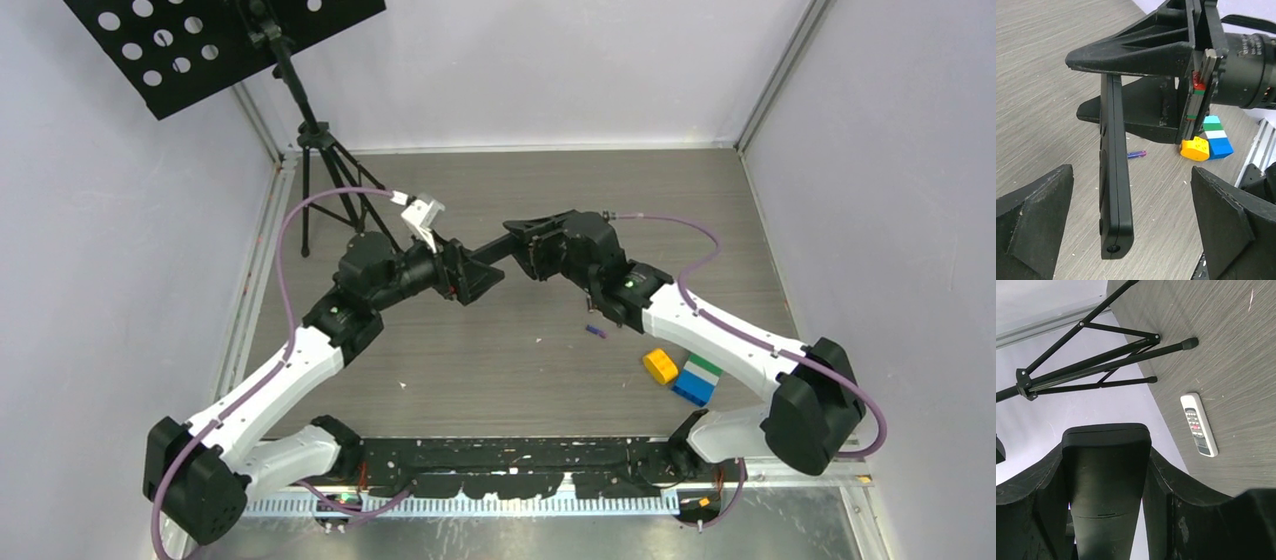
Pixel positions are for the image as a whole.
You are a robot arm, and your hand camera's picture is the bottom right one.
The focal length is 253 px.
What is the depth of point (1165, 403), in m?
0.652
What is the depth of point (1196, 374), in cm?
46.5
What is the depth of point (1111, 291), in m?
0.715
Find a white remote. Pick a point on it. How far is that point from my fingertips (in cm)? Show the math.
Where the fingertips would meet: pixel (1106, 449), depth ≈ 14.9 cm
White remote: pixel (1198, 423), depth ≈ 49.6 cm
Forward = object depth − fingertip depth = 49.6 − 14.9 = 34.7 cm
Right of the fingertips ≈ 17.3 cm
Down from the fingertips ≈ -1.1 cm
Total distance = √(forward² + right² + down²) = √(34.7² + 17.3² + (-1.1)²) = 38.8 cm
